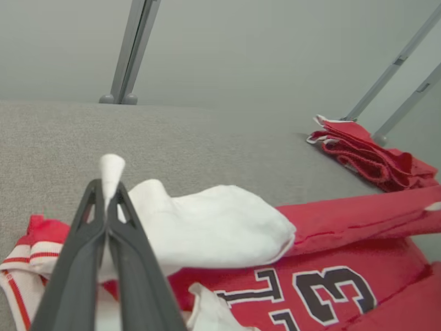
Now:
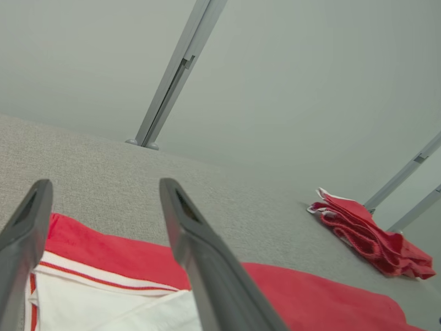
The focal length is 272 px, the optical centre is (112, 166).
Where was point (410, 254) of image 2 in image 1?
[418, 171]
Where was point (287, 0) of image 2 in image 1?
out of view
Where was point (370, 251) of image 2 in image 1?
[378, 175]
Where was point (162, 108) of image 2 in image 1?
[134, 52]
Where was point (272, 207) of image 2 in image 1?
[273, 146]
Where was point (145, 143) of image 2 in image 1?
[121, 96]
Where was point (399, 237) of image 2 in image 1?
[408, 156]
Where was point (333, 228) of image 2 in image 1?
[336, 156]
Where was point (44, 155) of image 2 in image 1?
[9, 144]
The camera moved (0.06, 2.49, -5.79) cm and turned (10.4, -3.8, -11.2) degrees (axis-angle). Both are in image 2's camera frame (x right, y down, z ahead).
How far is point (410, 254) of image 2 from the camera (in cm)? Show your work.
Match in image 1: (418, 171)
Lens distortion: too large to triangulate
Depth by eye ≈ 37.2 cm
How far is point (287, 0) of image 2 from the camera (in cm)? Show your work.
Match in image 1: out of view, so can't triangulate
Depth by eye ≈ 63.0 cm
